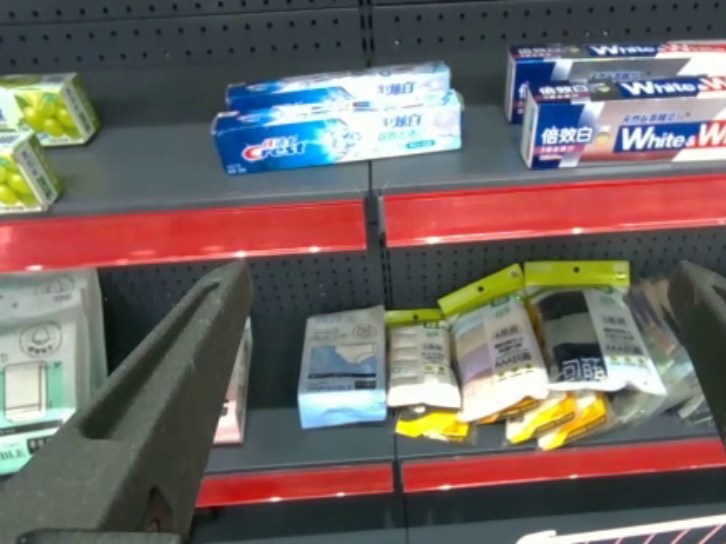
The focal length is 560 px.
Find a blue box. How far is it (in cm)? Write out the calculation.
Location: (289, 136)
Edges: (217, 144), (459, 117)
Size in pixels = sqrt((459 - 217)^2 + (144 - 117)^2) = 244 px
Real size ≈ 19.3 cm
Depth = focal length * real size / size in pixels = 560 * 19.3 / 244 = 44.3 cm
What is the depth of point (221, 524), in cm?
104.6
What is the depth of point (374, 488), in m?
0.73
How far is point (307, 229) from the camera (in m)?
0.43
